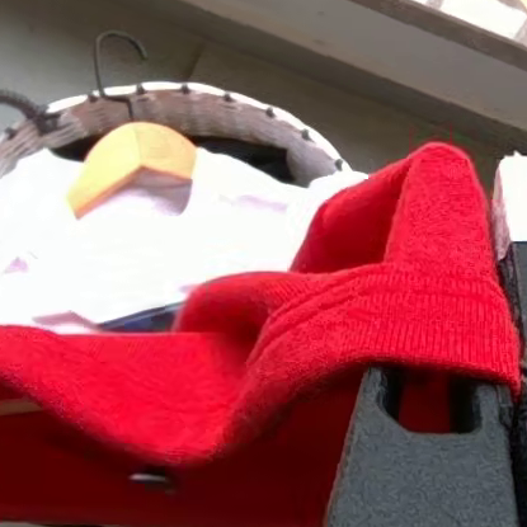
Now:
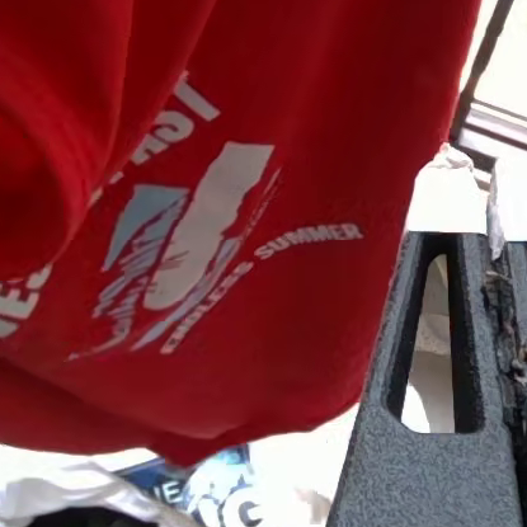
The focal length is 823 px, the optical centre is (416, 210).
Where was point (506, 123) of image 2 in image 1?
out of view
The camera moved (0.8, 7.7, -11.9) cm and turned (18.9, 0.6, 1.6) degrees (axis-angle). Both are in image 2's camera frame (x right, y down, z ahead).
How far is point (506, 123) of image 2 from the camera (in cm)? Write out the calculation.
Same point in image 1: out of view, so can't triangulate
Depth by eye ≈ 108.1 cm
